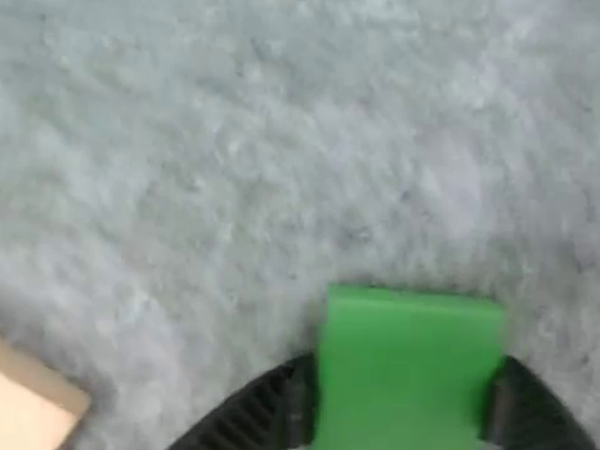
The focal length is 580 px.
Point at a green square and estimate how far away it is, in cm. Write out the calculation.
Location: (407, 360)
Edge pixels: (317, 373), (485, 388)
Apparent span = sqrt((485 - 317)**2 + (388 - 373)**2) = 169 px
Actual span ~ 3.2 cm
Distance = focal length * actual span / apparent span = 580 * 3.2 / 169 = 11.0 cm
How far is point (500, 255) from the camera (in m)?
0.113
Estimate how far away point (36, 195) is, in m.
0.098
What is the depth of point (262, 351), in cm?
11.2
